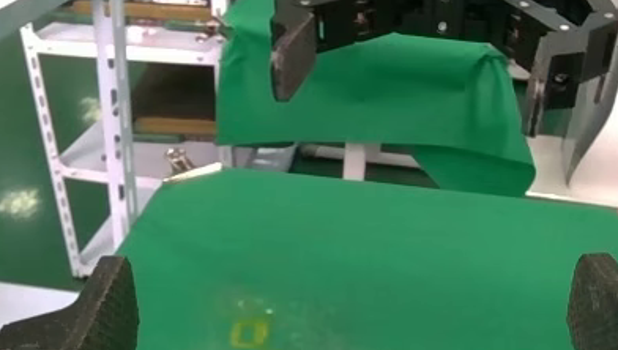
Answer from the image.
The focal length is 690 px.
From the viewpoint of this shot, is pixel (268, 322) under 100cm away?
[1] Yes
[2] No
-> [1] Yes
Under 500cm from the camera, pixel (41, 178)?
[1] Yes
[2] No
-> [1] Yes
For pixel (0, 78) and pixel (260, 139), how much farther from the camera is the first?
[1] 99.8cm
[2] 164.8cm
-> [2] 164.8cm
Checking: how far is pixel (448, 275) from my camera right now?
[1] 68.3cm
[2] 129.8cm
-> [1] 68.3cm
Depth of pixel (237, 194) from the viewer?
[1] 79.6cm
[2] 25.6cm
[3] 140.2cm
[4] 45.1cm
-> [1] 79.6cm
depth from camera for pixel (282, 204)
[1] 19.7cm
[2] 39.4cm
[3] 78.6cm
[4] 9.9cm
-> [3] 78.6cm
